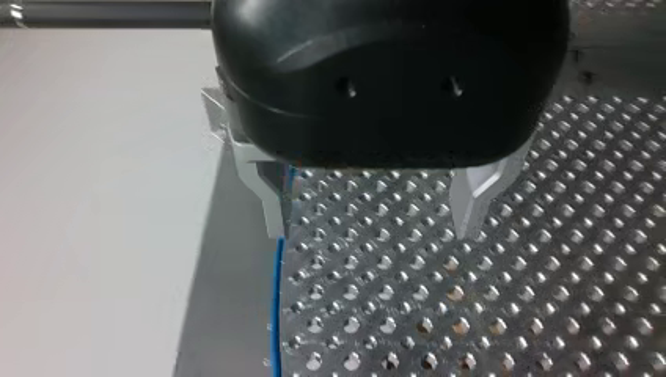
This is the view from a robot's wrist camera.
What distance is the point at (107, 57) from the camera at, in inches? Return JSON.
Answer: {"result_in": 18.3}
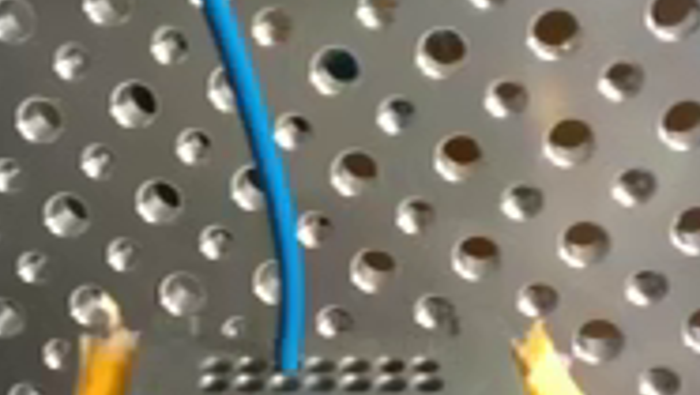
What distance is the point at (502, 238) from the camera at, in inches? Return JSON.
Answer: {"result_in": 8.5}
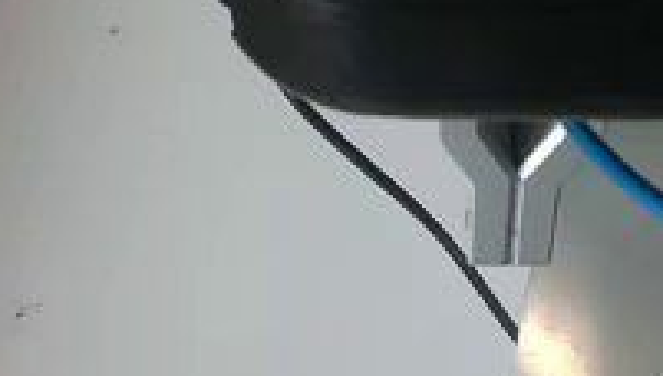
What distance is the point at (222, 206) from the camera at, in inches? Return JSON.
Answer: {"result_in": 47.7}
